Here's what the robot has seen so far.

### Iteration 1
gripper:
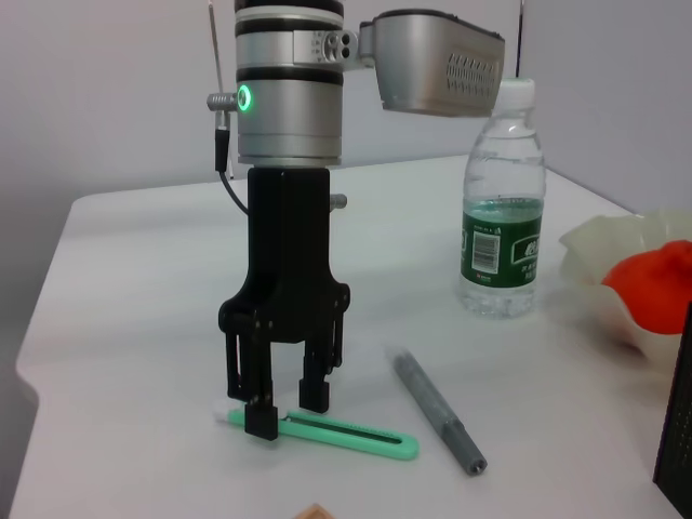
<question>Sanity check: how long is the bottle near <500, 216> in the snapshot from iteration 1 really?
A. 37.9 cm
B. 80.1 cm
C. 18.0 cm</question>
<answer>C. 18.0 cm</answer>

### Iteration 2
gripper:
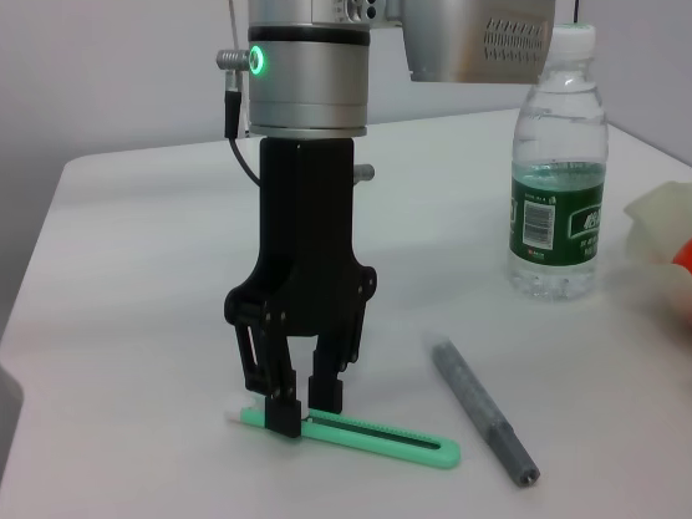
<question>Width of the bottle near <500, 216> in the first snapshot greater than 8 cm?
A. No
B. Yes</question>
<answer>A. No</answer>
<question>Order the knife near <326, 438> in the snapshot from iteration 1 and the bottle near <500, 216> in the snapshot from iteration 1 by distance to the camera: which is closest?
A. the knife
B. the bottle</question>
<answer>A. the knife</answer>
